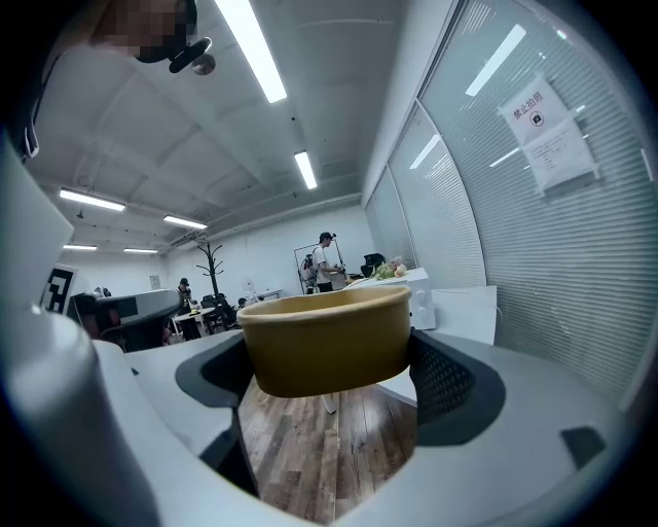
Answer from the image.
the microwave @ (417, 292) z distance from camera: 26.0 inches.
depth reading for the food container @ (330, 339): 3.0 inches.
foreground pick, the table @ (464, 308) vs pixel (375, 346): Pixel (375, 346).
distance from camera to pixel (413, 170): 59.3 inches.
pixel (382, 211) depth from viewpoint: 116.4 inches.
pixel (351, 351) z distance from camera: 3.0 inches.
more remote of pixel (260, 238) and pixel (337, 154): Pixel (260, 238).
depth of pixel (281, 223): 193.1 inches.
